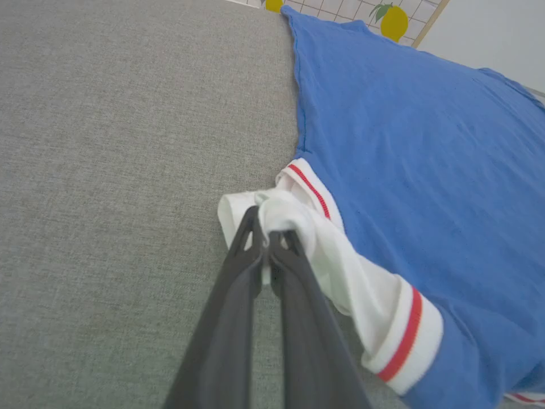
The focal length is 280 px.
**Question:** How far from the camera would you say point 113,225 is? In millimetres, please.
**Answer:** 143

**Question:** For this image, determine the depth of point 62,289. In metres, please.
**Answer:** 0.125

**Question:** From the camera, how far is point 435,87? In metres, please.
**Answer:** 0.301

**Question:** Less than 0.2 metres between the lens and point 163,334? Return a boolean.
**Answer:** true

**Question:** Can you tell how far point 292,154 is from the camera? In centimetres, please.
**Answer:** 19.5

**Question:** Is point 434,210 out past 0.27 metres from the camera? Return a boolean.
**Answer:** false

